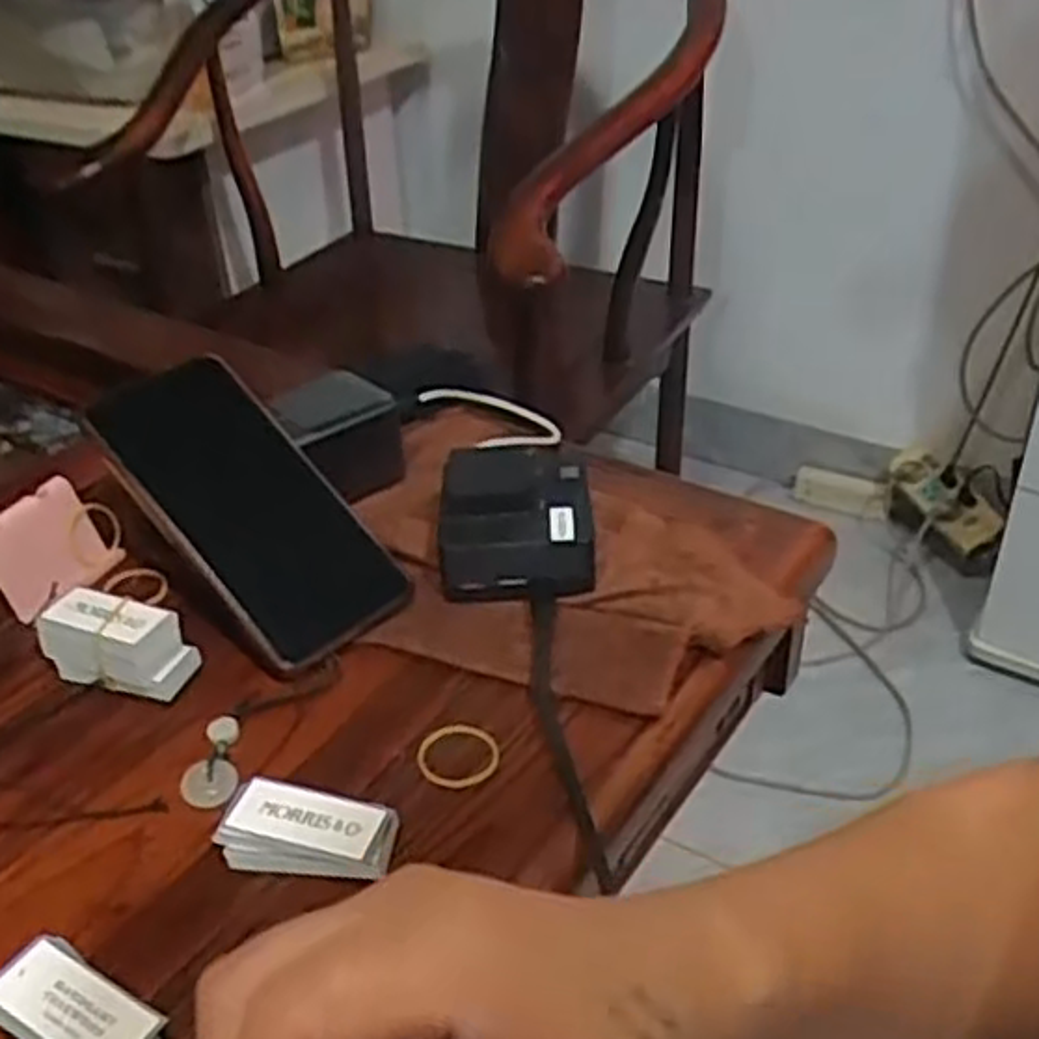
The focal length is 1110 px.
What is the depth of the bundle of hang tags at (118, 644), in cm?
48.9
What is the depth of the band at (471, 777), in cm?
44.8
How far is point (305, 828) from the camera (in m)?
0.40
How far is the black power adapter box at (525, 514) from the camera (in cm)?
54.3
